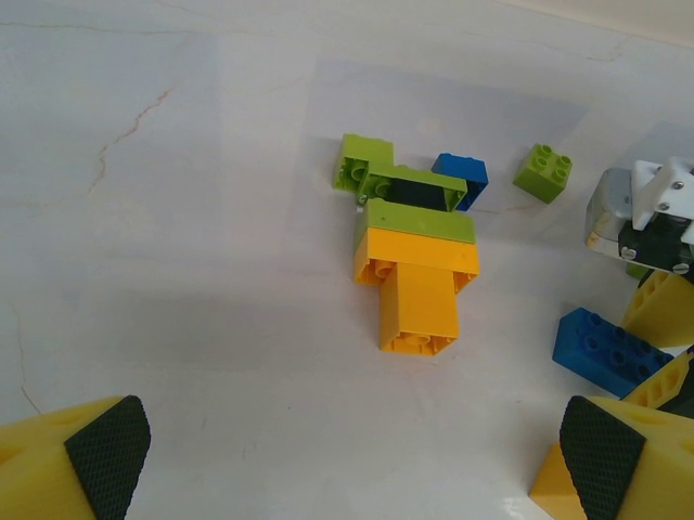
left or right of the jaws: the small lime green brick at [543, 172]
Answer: That's right.
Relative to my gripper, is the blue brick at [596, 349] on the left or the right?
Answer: Right, I think.
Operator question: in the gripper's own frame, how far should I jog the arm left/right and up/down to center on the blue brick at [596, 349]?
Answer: Shift 138 millimetres to the right and 77 millimetres down.
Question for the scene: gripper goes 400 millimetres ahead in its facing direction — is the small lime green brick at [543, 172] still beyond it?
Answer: no
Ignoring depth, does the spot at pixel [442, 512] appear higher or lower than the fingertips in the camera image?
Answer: In the camera image, the spot at pixel [442, 512] appears lower than the fingertips.
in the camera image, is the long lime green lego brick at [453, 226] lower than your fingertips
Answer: No.
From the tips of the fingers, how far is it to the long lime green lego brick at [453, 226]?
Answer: 166 millimetres.
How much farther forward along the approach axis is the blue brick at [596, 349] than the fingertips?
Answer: 124 millimetres from the fingertips.
